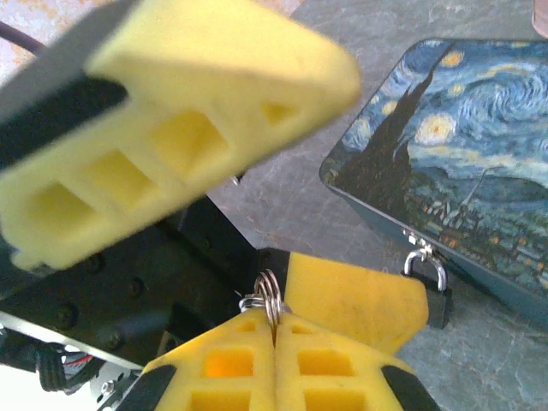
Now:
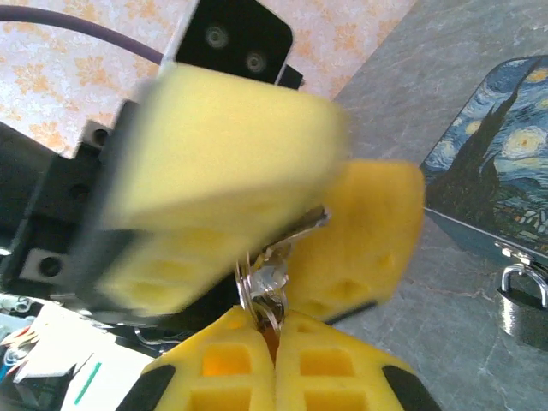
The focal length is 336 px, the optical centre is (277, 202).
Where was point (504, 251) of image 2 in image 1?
[410, 238]
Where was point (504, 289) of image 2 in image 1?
[407, 272]
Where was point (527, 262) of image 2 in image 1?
[430, 250]
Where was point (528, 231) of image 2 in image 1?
[434, 222]
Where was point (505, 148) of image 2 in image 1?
[418, 133]
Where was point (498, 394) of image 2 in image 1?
hidden
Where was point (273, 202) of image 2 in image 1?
moved
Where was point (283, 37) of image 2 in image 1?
moved
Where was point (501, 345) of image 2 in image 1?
hidden
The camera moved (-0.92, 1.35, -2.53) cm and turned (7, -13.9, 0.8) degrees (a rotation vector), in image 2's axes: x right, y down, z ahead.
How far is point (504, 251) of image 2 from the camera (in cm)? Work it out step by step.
Same point in image 1: (410, 238)
Lens distortion: small
Without the rotation = (410, 238) rotated by (-7, 13.9, -0.8) degrees = (522, 286)
Parallax in y = 286 − 251 = 35 px
Pixels from centre = 286 − 202 = 84 px
Depth = (focal length × move down − pixels from centre × move ahead) ÷ parallax = (336 × 1.35 − 84 × (-2.53)) ÷ 35 = (453.6 − (-212.52)) ÷ 35 = 666.12 ÷ 35 = 19.0 cm
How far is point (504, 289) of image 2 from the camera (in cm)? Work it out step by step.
Same point in image 1: (407, 272)
Lens distortion: small
Without the rotation = (407, 272) rotated by (-7, 13.9, -0.8) degrees = (522, 327)
Parallax in y = 327 − 289 = 38 px
Pixels from centre = 327 − 202 = 125 px
Depth = (focal length × move down − pixels from centre × move ahead) ÷ parallax = (336 × 1.35 − 125 × (-2.53)) ÷ 38 = (453.6 − (-316.25)) ÷ 38 = 769.85 ÷ 38 = 20.3 cm
